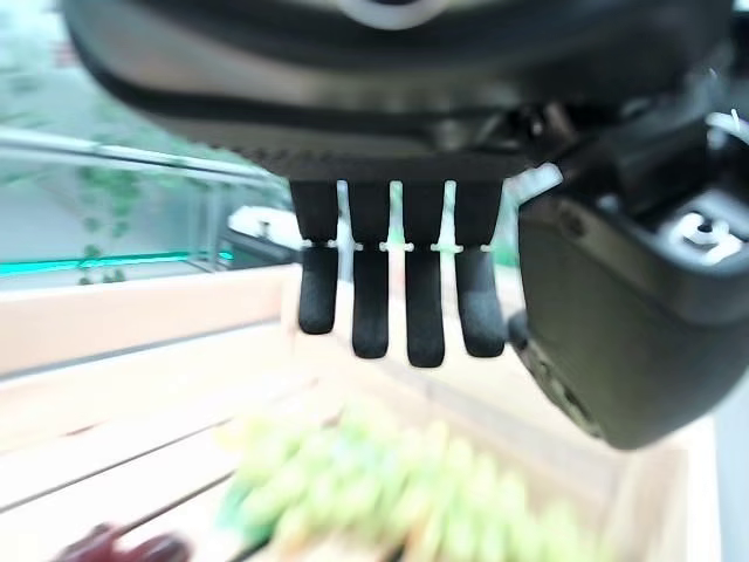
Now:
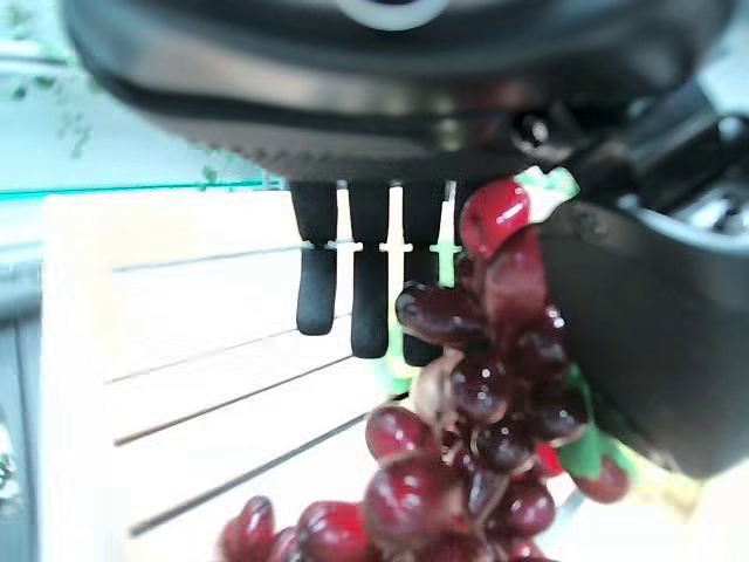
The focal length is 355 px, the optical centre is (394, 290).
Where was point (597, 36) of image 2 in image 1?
on the gripper
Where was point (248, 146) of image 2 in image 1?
on the gripper
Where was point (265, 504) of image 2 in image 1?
out of view
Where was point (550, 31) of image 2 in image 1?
on the gripper
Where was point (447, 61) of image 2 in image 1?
on the gripper
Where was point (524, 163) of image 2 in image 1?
on the gripper
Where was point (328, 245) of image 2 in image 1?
on the gripper
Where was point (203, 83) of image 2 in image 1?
on the gripper
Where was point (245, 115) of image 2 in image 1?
on the gripper
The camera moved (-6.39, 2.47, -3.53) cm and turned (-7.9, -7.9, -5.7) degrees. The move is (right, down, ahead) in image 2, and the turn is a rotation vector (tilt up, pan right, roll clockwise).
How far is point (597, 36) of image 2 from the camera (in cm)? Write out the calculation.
Same point in image 1: it moves with the camera, so can't triangulate
Depth ~ 4.2 cm
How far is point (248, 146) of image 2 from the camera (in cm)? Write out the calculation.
Same point in image 1: it moves with the camera, so can't triangulate
Depth ~ 6.3 cm
